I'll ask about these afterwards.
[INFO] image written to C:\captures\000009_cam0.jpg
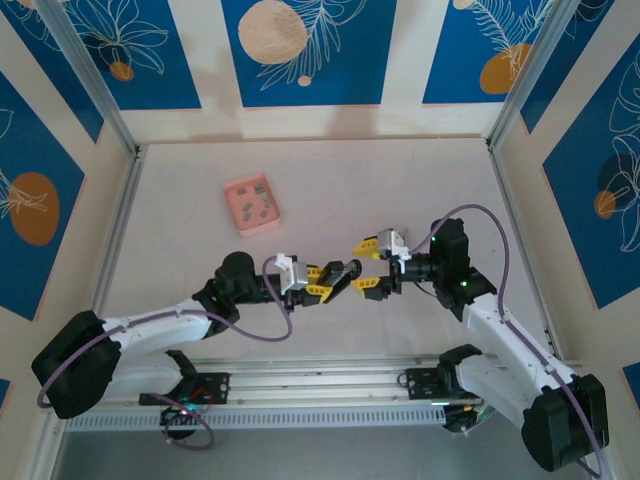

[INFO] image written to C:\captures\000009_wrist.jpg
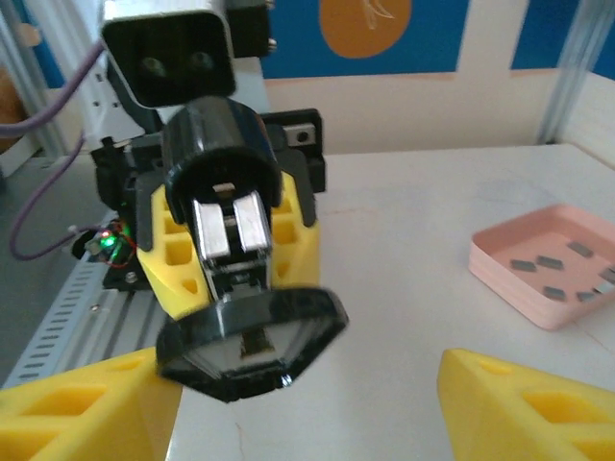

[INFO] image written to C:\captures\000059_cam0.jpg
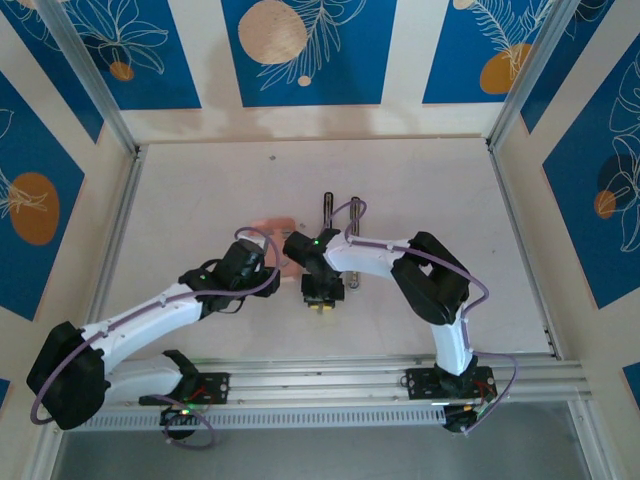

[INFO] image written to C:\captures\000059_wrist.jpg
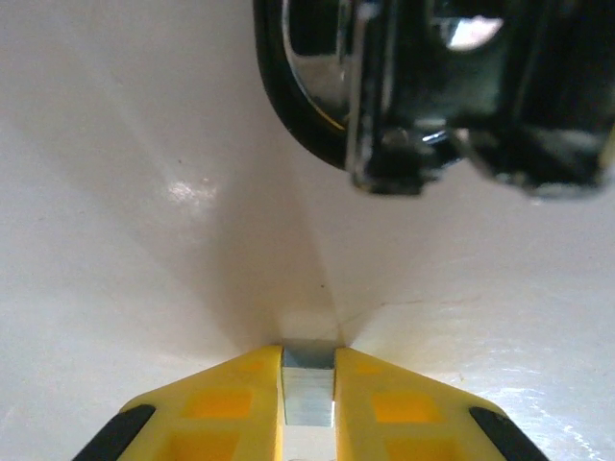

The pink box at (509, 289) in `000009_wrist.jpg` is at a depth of four hundred one millimetres.
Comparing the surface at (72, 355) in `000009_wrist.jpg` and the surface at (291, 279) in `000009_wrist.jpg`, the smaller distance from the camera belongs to the surface at (291, 279) in `000009_wrist.jpg`.
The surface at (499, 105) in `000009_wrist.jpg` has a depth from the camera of seven hundred seventy-seven millimetres.
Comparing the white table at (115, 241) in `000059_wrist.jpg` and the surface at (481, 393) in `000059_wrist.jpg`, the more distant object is the surface at (481, 393) in `000059_wrist.jpg`.
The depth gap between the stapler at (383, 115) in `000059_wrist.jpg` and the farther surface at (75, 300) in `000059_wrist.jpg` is thirty-three millimetres.
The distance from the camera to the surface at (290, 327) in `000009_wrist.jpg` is seventy millimetres.
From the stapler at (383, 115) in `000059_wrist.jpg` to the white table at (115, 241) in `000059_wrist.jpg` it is fifty-seven millimetres.
